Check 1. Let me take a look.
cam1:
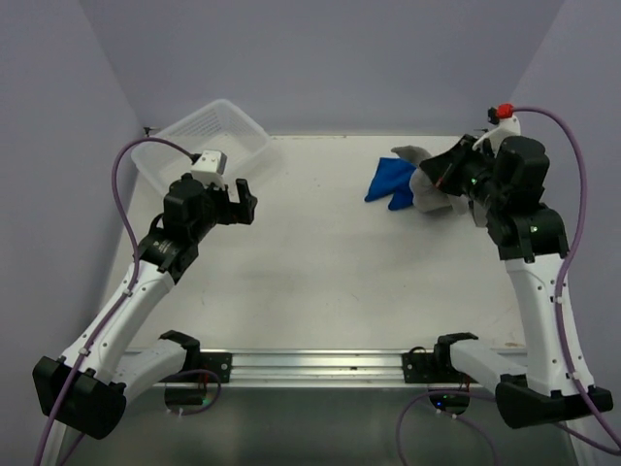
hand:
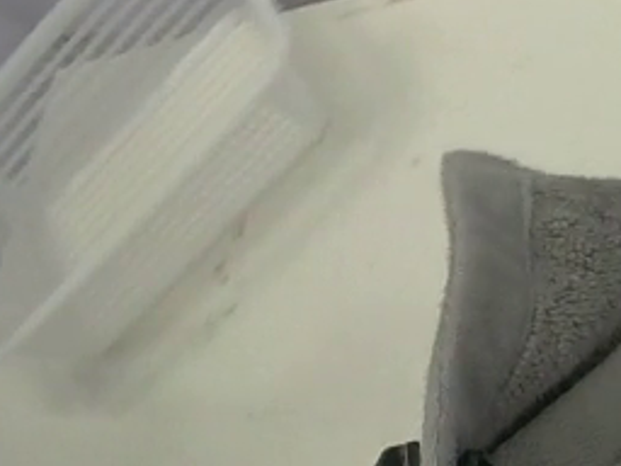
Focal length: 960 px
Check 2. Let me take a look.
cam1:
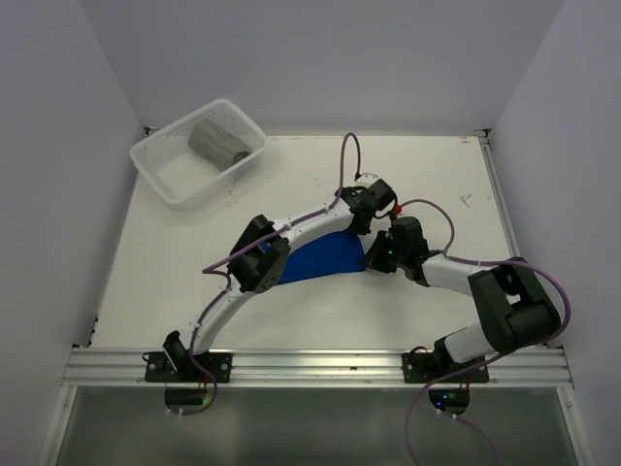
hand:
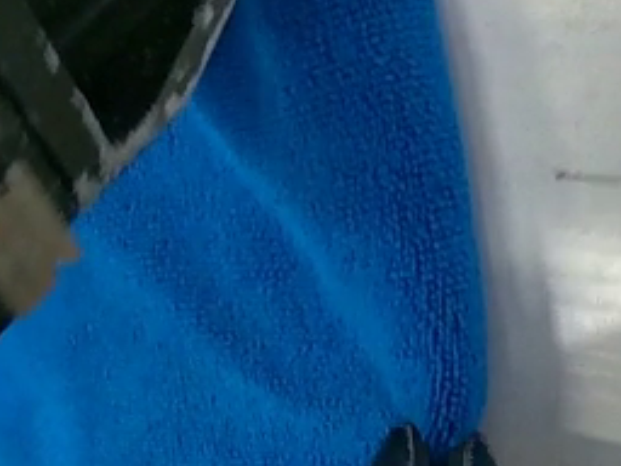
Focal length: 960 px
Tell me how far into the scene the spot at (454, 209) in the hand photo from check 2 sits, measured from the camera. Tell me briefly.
Roughly 0.135 m from the viewpoint.
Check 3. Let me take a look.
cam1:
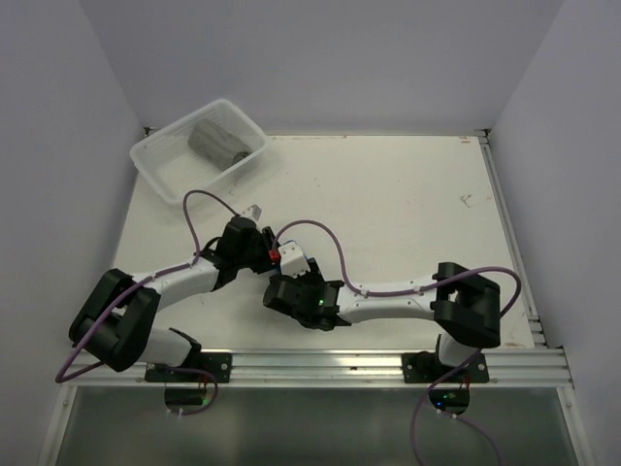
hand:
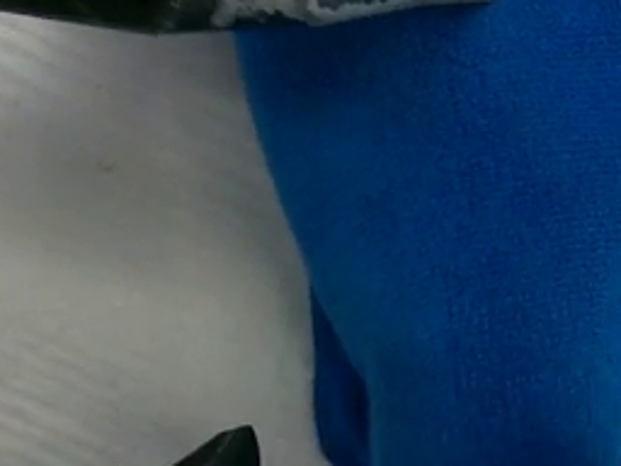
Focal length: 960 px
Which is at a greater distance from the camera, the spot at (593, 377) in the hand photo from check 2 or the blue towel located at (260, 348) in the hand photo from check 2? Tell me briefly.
It's the blue towel located at (260, 348) in the hand photo from check 2.
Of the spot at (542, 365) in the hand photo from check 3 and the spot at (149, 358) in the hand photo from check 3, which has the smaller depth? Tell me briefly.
Looks like the spot at (542, 365) in the hand photo from check 3.
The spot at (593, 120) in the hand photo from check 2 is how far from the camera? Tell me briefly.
The camera is 0.123 m from the spot at (593, 120) in the hand photo from check 2.
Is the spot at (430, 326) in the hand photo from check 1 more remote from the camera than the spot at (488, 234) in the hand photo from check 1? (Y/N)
Y
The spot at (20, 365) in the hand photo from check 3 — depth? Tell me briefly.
It's roughly 0.205 m from the lens.
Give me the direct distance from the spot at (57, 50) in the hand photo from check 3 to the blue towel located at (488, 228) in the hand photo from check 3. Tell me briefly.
They're about 0.108 m apart.
